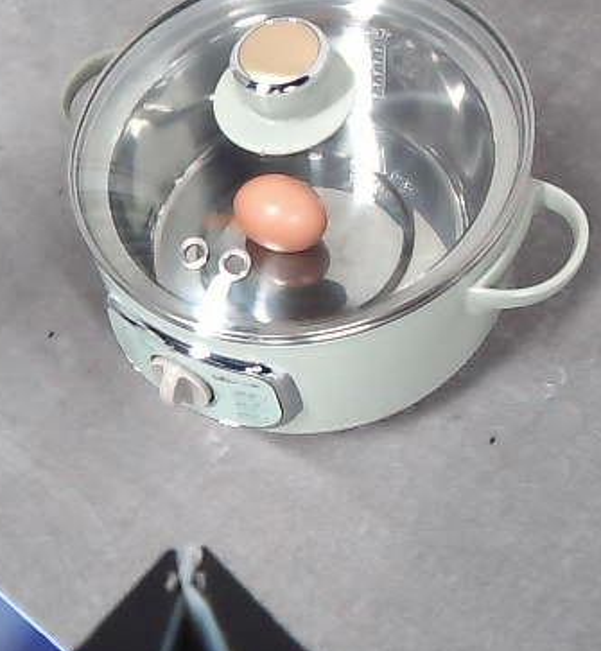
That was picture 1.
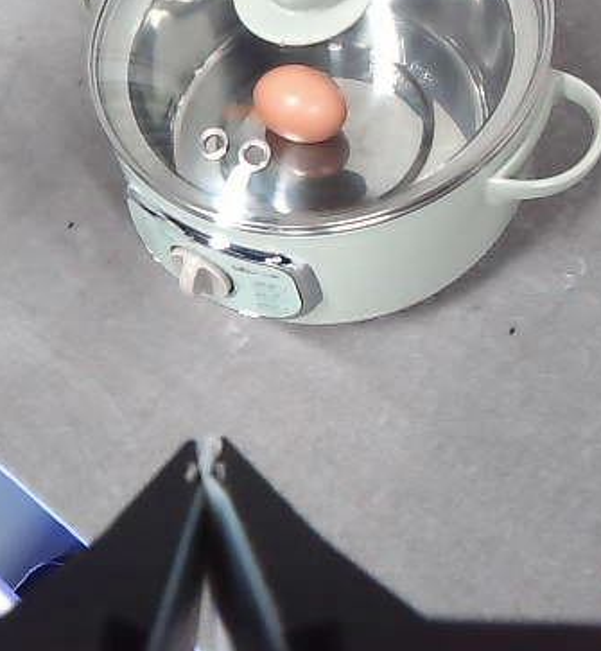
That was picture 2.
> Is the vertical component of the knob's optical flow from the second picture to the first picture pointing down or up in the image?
Down
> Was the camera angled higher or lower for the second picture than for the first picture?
Lower
